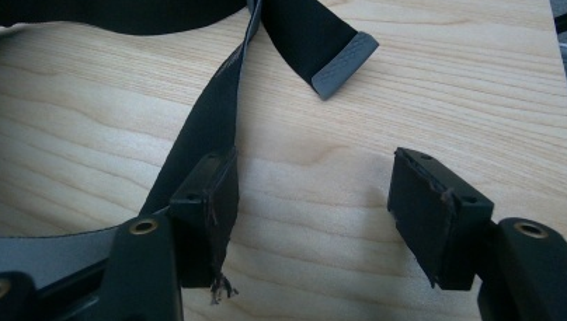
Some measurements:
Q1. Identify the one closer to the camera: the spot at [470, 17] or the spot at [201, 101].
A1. The spot at [201, 101]

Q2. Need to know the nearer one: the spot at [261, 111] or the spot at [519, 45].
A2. The spot at [261, 111]

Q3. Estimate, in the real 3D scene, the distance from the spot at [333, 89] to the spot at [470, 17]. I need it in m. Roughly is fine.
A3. 0.10 meters

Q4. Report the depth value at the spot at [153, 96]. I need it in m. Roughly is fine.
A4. 0.14 meters

